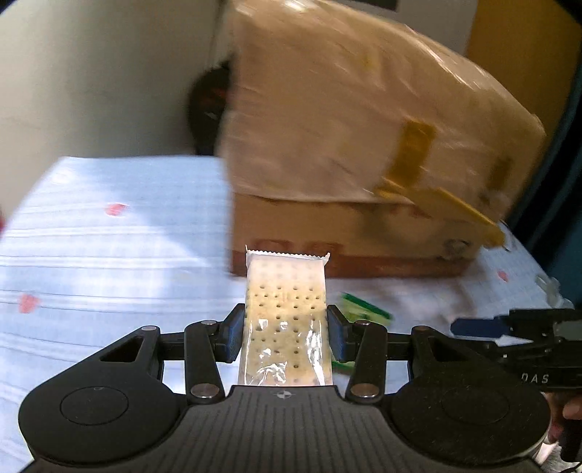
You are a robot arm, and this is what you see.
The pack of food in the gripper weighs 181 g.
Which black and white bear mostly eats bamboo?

The giant panda

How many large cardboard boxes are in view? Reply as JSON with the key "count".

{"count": 1}

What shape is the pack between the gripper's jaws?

It is an upright rectangle, taller than it is wide.

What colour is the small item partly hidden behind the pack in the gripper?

Green

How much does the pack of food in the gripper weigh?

The pack of food weighs 181 g.

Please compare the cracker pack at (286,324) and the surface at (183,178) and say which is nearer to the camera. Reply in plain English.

For the cracker pack at (286,324) versus the surface at (183,178), closer to the camera is the cracker pack at (286,324).

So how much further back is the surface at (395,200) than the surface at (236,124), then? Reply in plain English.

Compared with the surface at (236,124), the surface at (395,200) is farther from the lens by 1.9 inches.

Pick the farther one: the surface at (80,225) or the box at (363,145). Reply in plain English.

Measured from the camera, the farther of the surface at (80,225) and the box at (363,145) is the surface at (80,225).

